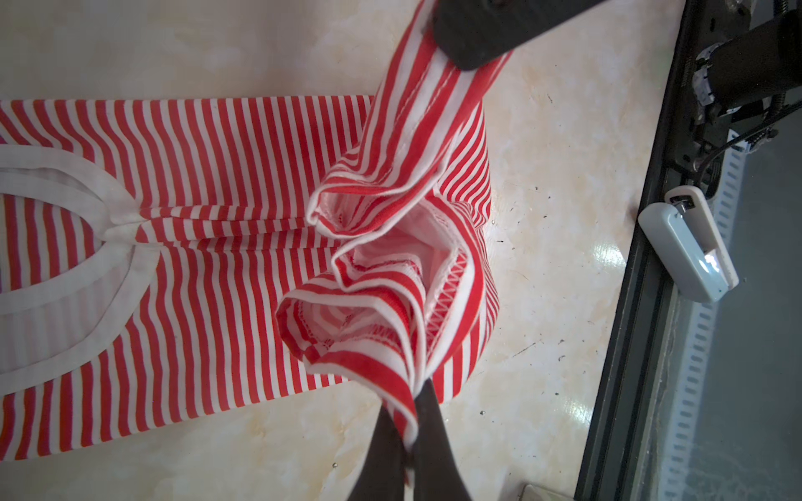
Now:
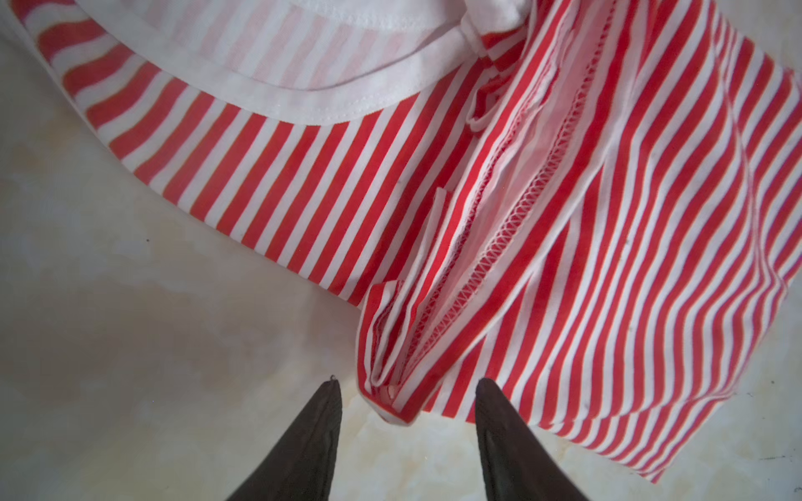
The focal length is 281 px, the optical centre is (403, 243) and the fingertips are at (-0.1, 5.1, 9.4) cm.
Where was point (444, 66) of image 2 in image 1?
[153, 261]
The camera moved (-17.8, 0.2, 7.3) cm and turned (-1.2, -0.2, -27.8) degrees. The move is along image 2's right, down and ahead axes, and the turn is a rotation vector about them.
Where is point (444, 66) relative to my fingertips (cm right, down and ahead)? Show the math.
Match in image 1: (153, 261)
Lens distortion: small
With the camera's turn undone = (153, 261) rotated by (1.2, 0.2, 27.8) degrees = (176, 137)
Shift in x = 176 - 444 = -268 px
Pixels from centre = 176 - 403 = -227 px
Depth = (focal length * move right - pixels from centre * move ahead) / shift = (281 * (-17.8) - (-227) * 7.3) / (-268) = (-5001.8 - (-1657.1)) / (-268) = -3344.7 / (-268) = 12.5 cm
Right of the camera: about 1.9 cm
Down from the camera: about -7.4 cm
Offset = (right, down, depth) - fingertips = (1.9, -7.4, 12.5) - (-0.1, 5.1, 9.4) = (2.0, -12.5, 3.1) cm
Between the fingers? no
